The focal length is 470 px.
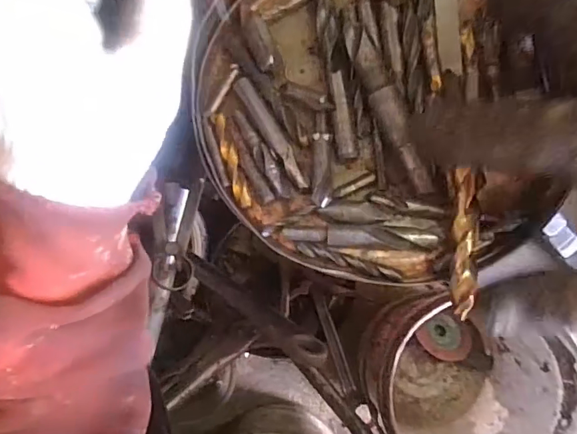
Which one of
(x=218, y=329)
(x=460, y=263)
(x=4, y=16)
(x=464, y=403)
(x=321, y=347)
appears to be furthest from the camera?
(x=464, y=403)

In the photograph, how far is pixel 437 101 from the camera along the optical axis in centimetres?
26.1

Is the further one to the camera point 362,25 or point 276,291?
point 276,291

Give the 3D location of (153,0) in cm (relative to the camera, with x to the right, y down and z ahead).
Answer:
(-5.4, -8.7, 18.4)

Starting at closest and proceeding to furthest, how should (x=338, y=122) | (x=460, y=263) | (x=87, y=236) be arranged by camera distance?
(x=87, y=236), (x=460, y=263), (x=338, y=122)

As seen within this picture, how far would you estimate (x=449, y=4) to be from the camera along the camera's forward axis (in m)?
0.273

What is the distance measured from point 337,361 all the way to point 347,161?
1.154 ft

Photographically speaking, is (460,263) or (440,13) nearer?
(460,263)

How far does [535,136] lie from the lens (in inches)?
7.37

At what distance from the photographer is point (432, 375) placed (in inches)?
25.26

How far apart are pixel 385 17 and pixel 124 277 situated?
8.15 inches

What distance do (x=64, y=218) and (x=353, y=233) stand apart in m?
0.142

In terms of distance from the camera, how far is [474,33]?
268 millimetres

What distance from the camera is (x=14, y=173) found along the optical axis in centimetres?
17.8

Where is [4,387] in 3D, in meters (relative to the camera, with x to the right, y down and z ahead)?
(-0.121, 0.073, 0.190)

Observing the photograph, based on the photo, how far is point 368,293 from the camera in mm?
581

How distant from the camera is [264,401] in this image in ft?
2.221

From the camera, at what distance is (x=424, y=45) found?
0.872 feet

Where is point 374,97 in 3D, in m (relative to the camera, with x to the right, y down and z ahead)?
(0.047, -0.066, 0.264)

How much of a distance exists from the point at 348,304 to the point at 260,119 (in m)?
0.364

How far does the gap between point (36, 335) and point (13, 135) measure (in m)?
0.087

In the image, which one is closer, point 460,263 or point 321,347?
point 460,263

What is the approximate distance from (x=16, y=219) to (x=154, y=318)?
271 millimetres
